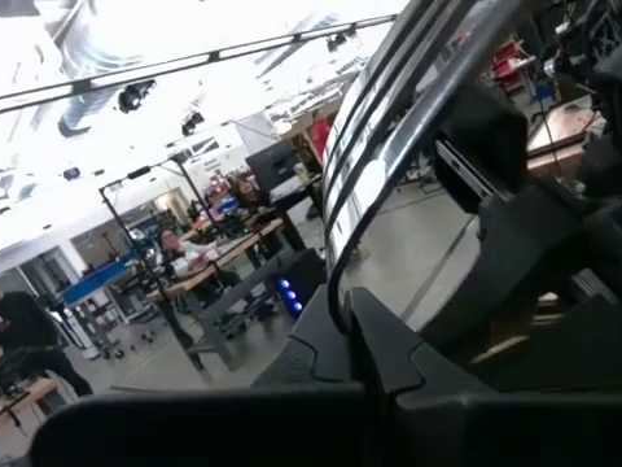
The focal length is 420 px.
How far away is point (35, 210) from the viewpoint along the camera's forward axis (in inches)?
161.36

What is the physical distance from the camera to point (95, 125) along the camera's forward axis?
4.22 metres

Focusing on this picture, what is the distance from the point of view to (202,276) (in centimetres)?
348.4

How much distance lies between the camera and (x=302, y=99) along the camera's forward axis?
5129mm

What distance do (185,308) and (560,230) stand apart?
11.860 ft

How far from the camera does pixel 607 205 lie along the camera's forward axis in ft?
0.40

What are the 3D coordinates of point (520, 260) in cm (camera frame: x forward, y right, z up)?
(12.4, 6.3, -0.8)

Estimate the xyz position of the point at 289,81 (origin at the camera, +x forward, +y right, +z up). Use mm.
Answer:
(5063, -257, 1833)

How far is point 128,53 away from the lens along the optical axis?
3.42 metres

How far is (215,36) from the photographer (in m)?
3.97

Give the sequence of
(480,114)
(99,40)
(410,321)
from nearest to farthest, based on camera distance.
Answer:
(480,114)
(410,321)
(99,40)

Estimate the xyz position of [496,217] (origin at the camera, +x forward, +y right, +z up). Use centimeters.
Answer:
(13.2, 5.9, 0.5)

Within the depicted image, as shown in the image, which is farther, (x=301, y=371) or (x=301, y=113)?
(x=301, y=113)

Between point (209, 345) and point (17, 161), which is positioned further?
point (17, 161)

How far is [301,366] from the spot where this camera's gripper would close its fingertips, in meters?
0.04

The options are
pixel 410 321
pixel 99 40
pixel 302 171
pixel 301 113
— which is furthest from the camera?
pixel 301 113

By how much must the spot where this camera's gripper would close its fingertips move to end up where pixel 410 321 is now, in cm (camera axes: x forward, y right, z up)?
(270.2, 65.6, -56.8)

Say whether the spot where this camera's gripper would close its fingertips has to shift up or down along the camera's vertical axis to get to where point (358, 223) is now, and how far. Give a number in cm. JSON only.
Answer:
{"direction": "up", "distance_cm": 2.2}

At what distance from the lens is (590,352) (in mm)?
109

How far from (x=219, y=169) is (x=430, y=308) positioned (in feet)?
9.44

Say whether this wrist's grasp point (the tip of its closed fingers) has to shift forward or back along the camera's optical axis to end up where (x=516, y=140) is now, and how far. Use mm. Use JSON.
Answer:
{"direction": "forward", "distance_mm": 47}

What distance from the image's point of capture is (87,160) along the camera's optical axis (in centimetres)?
420.7

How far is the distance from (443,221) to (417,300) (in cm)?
153.1

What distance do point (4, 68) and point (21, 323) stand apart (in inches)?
71.13

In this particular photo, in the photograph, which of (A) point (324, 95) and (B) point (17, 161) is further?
(A) point (324, 95)

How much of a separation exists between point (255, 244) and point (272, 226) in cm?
24.5

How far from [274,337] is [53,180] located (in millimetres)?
2673
